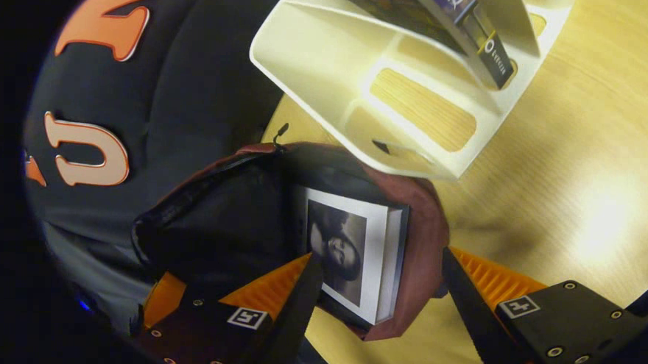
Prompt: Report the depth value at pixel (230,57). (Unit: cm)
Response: 41.7 cm

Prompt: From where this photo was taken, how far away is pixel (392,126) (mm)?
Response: 279 mm

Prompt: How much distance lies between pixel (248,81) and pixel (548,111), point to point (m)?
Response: 0.559 m

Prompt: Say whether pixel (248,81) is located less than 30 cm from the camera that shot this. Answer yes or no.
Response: no

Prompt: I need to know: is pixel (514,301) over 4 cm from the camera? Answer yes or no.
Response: yes

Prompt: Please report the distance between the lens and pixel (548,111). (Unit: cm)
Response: 13.4 cm

